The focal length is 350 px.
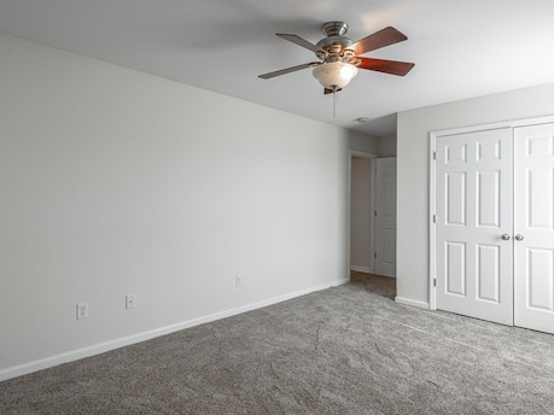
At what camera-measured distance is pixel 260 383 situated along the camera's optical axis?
8.04 ft

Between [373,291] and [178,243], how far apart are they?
114 inches

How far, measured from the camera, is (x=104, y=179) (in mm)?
2929

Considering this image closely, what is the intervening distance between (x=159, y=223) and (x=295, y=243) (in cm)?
195

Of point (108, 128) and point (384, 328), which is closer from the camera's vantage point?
point (108, 128)

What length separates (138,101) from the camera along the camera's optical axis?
10.3 feet

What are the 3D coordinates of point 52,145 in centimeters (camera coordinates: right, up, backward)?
(-170, 47, -266)

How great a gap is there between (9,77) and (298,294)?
375 centimetres

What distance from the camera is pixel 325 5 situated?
6.74 ft

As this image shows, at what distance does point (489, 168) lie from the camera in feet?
12.3

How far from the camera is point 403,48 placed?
2609 millimetres

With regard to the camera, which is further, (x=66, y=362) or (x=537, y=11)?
(x=66, y=362)

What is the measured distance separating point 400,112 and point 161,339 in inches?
145

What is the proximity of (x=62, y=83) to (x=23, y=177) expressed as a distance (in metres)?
0.78

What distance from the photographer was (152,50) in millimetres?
2685

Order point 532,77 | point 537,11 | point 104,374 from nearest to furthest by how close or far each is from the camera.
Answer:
point 537,11
point 104,374
point 532,77

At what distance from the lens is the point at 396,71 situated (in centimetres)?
237

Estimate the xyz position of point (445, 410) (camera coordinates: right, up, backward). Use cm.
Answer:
(100, -121, -215)

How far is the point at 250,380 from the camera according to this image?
2.48 metres

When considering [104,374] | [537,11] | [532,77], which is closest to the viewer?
[537,11]

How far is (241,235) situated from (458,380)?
7.92ft

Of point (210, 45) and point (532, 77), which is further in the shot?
point (532, 77)

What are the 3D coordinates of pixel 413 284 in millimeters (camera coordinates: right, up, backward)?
(1655, -926, -4351)
